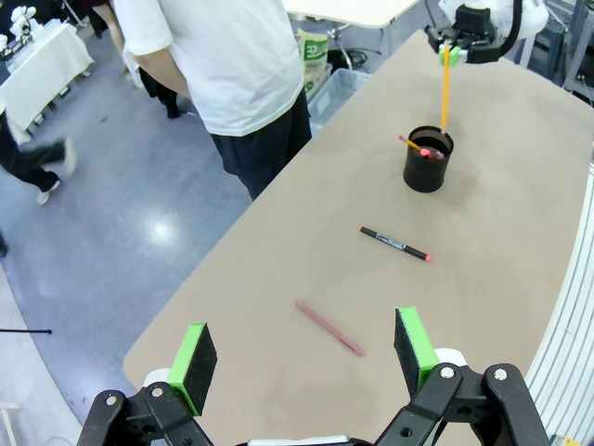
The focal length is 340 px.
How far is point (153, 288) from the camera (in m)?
1.672
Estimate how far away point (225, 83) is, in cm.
76.8
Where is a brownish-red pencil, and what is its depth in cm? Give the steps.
Location: (329, 327)
Endpoints: (296, 302), (363, 355)
Span in the image = √((363 - 296)² + (355 - 302)²) = 85 px
Actual span ≈ 14.2 cm
Depth = focal length · actual span / span in the image = 340 · 14.2 / 85 = 56.8 cm
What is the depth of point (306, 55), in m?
1.755
